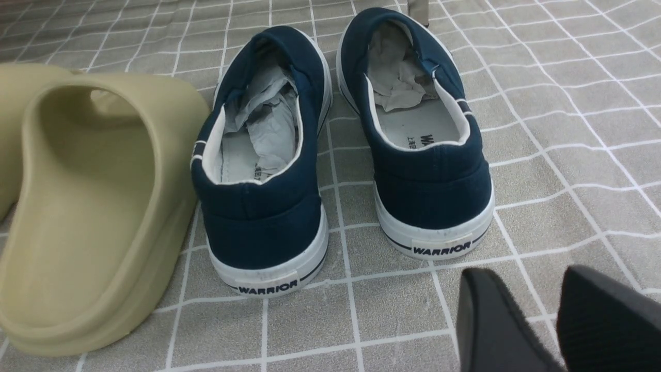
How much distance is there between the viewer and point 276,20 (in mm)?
562

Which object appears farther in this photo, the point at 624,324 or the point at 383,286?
the point at 383,286

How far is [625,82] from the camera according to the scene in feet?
1.28

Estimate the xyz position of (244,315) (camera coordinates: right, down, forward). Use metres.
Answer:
(-0.050, 0.073, 0.268)

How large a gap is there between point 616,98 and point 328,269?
0.903 ft

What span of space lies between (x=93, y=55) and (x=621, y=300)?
0.59 metres

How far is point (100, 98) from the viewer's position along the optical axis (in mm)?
364

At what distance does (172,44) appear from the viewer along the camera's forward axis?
548 mm

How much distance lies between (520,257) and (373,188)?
0.350 feet

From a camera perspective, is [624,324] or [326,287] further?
[326,287]

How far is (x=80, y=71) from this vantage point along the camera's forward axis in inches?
20.51

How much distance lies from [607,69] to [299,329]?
347 mm

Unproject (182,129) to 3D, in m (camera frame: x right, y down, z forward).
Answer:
(-0.106, -0.042, 0.337)

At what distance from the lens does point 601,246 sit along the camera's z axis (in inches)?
10.83

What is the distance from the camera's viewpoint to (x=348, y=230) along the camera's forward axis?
30.5 centimetres

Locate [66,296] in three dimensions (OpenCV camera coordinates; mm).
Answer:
(-153, 63, 272)

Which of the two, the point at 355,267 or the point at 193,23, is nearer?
the point at 355,267

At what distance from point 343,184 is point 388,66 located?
0.292ft

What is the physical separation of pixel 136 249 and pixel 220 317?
61 mm

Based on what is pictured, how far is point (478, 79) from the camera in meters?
0.42

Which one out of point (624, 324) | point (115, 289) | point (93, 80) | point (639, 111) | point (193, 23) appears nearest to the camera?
point (624, 324)

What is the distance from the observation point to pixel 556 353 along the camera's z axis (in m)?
0.22

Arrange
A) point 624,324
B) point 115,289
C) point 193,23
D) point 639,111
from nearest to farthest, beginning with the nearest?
point 624,324
point 115,289
point 639,111
point 193,23
